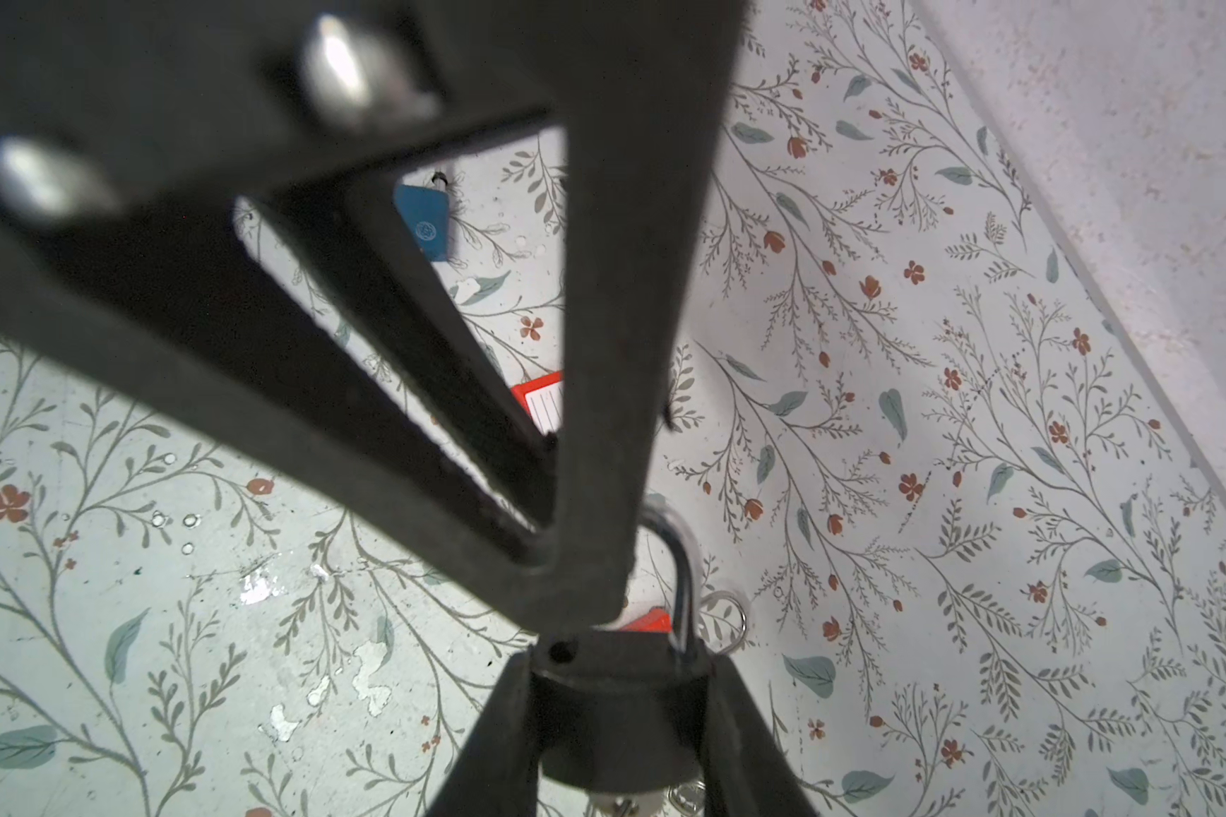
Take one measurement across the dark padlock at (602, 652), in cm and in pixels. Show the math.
Real span ≈ 3.2 cm
Opposite edges: (532, 661), (699, 642)
Apparent span = √((699 − 532)² + (661 − 642)²) = 168 px
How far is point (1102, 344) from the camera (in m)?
0.362
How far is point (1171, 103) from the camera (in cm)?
33.0
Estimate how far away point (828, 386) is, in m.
0.304
